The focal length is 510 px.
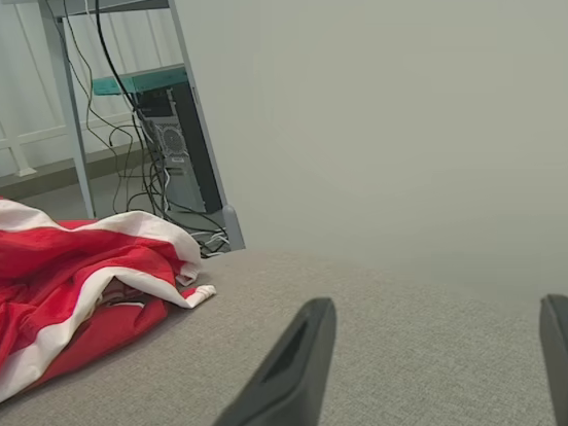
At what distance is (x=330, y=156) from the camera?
948mm

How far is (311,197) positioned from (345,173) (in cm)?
12.4

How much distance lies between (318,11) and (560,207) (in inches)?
19.21

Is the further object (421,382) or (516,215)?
(516,215)

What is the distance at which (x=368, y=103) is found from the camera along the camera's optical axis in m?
0.832

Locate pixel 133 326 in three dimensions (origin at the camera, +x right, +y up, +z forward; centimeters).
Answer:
(-12.1, -9.5, 46.3)

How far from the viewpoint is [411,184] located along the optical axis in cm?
81.7

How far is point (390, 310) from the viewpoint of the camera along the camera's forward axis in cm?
44.1

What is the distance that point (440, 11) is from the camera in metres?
0.675

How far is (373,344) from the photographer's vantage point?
39.0 centimetres

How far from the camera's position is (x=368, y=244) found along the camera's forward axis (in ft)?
3.126

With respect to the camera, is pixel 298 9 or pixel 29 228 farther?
pixel 298 9

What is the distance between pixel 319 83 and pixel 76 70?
2473 mm

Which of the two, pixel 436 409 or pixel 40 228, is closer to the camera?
pixel 436 409

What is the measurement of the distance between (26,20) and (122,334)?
114.30 inches

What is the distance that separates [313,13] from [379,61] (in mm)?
146

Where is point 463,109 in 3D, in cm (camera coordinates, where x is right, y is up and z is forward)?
(24.5, 14.8, 69.3)

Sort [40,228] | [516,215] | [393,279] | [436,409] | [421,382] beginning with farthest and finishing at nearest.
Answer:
[516,215], [393,279], [40,228], [421,382], [436,409]

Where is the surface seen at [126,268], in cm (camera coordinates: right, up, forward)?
(-13.1, -4.9, 49.0)

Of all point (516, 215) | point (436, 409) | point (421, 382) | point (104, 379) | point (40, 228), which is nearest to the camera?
point (436, 409)

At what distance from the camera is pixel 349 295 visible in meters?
0.488

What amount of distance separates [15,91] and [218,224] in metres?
1.658

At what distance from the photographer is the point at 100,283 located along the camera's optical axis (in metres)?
0.446
